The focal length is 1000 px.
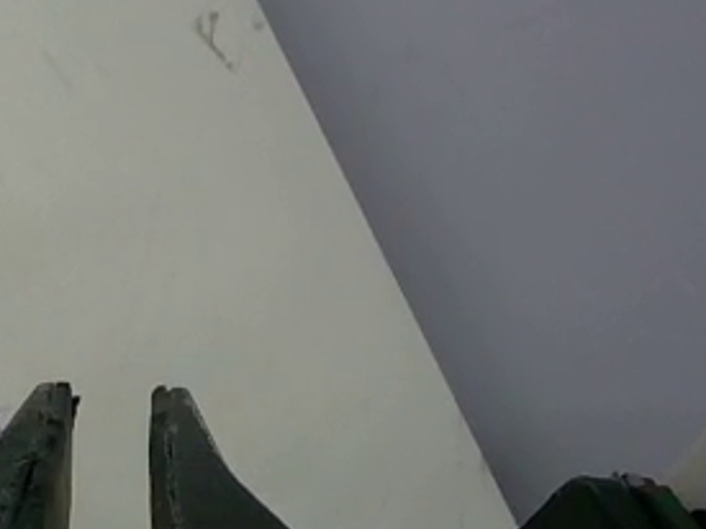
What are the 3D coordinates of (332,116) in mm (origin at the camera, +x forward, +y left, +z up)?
(802, 18, 117)

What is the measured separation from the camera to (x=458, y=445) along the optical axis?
2.419 ft

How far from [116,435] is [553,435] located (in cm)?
42.0

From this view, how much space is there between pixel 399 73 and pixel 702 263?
0.824 ft

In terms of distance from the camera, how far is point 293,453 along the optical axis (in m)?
0.565

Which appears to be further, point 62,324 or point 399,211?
point 399,211

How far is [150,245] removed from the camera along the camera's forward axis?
0.530m

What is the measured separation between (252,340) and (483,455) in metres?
0.300

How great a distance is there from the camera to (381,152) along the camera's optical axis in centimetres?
79.3

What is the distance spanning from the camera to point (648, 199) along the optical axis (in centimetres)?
72.5

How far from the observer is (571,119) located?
73.4cm

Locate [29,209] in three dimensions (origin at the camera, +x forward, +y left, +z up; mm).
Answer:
(461, 154, 26)

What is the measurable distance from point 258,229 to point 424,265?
0.207m

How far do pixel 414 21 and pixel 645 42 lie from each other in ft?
0.533

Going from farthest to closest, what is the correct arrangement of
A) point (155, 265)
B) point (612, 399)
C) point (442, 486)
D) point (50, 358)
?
point (612, 399) → point (442, 486) → point (155, 265) → point (50, 358)

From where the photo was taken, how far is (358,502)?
60.0 centimetres

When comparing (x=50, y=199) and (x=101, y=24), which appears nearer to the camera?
(x=50, y=199)

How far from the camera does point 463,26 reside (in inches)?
29.53

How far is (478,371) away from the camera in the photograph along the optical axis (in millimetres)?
798

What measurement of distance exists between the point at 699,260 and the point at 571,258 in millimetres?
83

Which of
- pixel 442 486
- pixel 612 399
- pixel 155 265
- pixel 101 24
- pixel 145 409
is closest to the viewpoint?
pixel 145 409

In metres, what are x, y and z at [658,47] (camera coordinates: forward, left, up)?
(0.702, -0.200, 0.145)

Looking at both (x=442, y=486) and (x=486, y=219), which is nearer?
(x=442, y=486)
